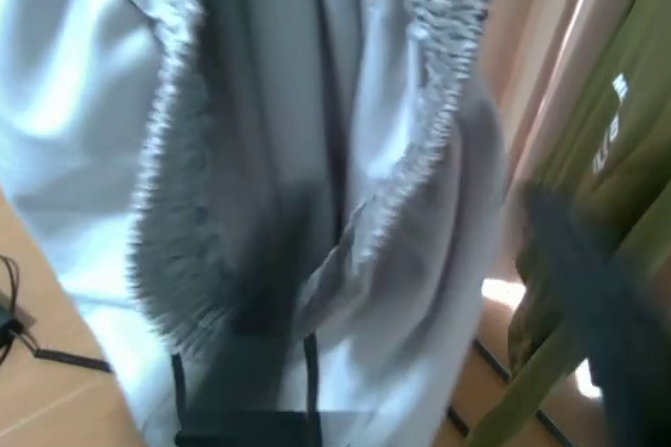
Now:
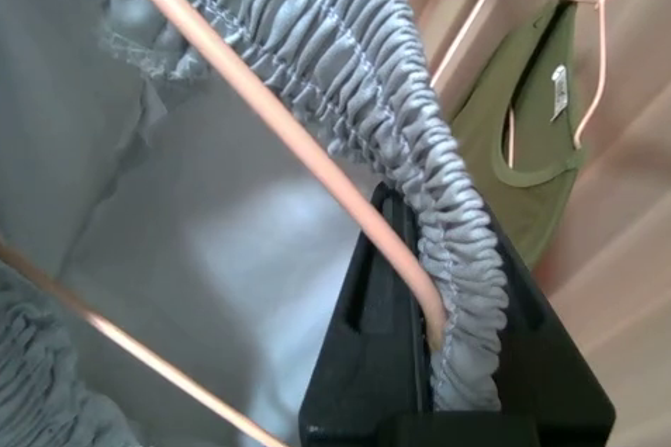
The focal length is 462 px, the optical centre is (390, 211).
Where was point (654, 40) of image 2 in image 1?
out of view
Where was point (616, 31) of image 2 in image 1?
out of view
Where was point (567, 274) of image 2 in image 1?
out of view
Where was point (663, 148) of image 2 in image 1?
out of view
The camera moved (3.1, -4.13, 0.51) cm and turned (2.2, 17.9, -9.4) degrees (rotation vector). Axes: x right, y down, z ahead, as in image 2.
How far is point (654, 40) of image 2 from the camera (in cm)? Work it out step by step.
In image 1: out of view, so can't triangulate
Depth by eye ≈ 45.7 cm
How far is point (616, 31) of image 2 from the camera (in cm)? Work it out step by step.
In image 1: out of view, so can't triangulate
Depth by eye ≈ 47.6 cm
